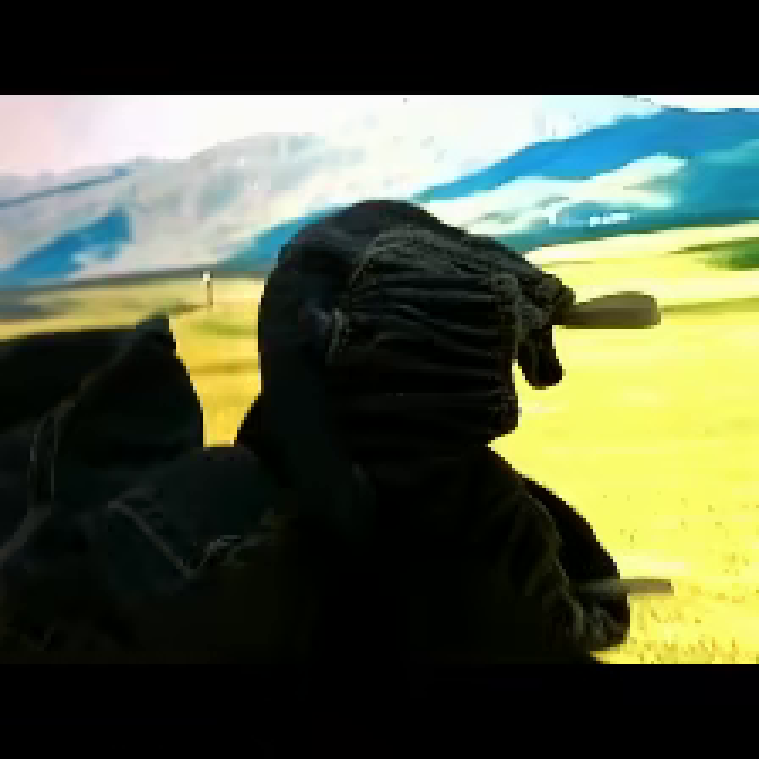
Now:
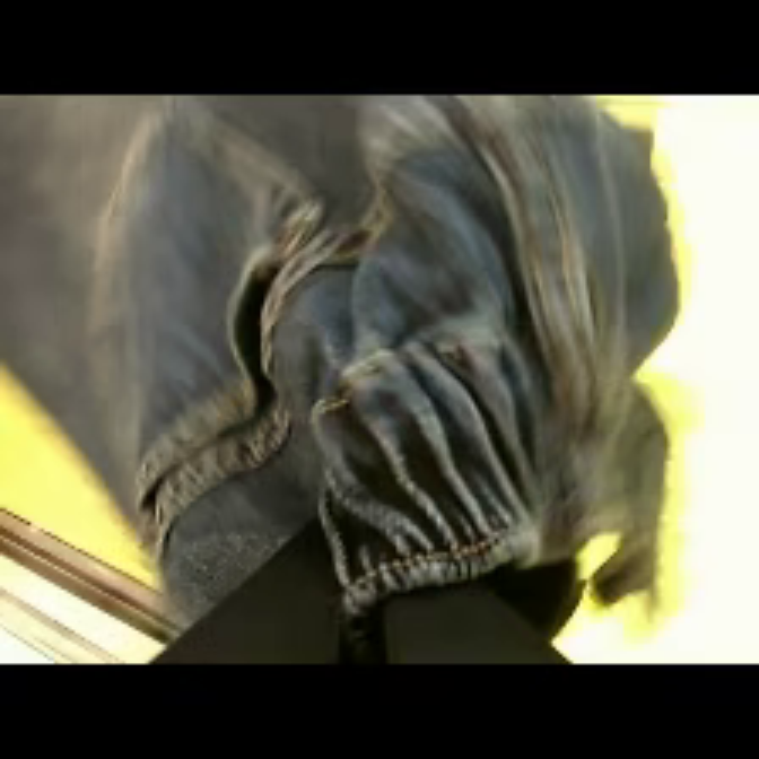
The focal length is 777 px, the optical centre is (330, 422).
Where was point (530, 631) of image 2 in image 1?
on the gripper
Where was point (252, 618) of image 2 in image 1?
on the gripper
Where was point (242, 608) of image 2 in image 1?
on the gripper
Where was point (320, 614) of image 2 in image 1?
on the gripper
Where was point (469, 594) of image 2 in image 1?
on the gripper
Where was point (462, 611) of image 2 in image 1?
on the gripper
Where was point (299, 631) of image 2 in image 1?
on the gripper
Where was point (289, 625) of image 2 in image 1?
on the gripper
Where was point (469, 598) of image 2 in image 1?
on the gripper
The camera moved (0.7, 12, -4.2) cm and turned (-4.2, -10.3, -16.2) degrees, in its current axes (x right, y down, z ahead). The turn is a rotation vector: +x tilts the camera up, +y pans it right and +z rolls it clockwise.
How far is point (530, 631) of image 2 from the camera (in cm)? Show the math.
Match in image 1: it moves with the camera, so can't triangulate
Depth by eye ≈ 10.7 cm
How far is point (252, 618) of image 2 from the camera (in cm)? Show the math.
Match in image 1: it moves with the camera, so can't triangulate
Depth by eye ≈ 11.1 cm
